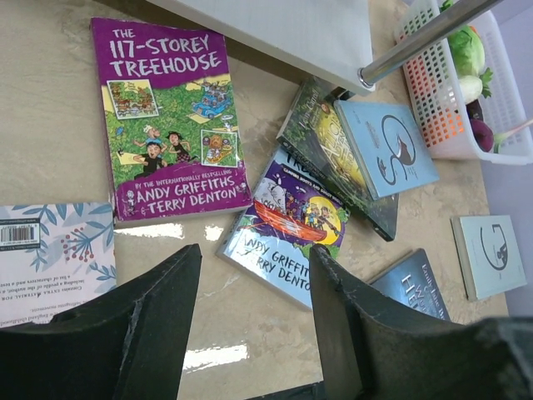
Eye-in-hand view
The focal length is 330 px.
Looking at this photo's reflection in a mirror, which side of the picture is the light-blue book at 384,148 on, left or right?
left
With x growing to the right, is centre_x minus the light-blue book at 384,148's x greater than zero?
no
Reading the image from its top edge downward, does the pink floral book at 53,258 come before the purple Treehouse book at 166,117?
no
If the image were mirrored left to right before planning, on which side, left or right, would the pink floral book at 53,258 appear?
right
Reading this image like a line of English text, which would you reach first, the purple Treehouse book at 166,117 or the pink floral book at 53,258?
the pink floral book
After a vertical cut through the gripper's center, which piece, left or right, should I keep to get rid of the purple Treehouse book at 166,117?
right
